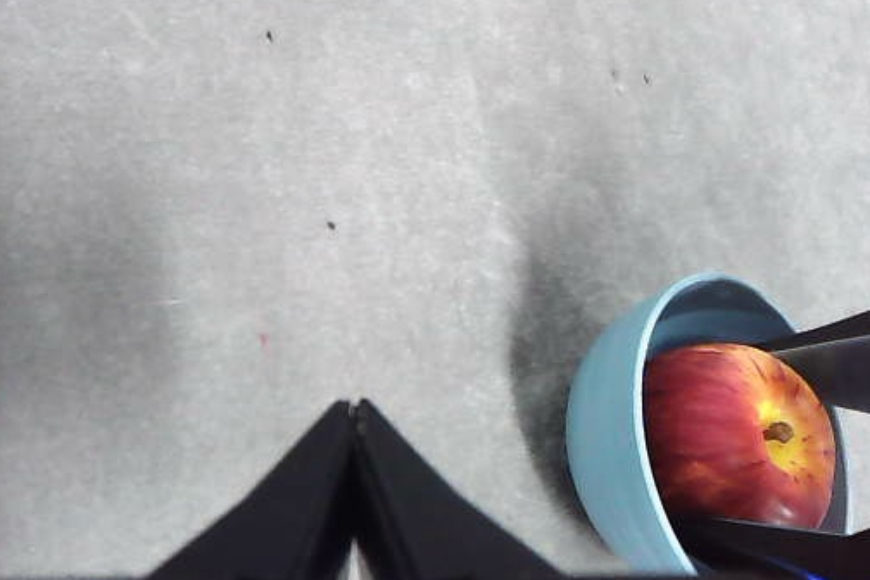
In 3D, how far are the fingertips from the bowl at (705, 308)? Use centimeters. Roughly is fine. Approximately 23 centimeters.
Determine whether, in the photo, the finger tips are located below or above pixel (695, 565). Above.
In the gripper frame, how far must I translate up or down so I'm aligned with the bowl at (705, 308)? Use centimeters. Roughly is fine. 5 centimeters down.
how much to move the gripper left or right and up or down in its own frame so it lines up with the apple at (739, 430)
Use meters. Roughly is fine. 0.13 meters right; 0.07 meters down.
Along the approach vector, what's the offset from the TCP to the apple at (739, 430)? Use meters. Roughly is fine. Approximately 0.12 meters.
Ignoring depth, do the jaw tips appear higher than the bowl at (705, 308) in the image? No.
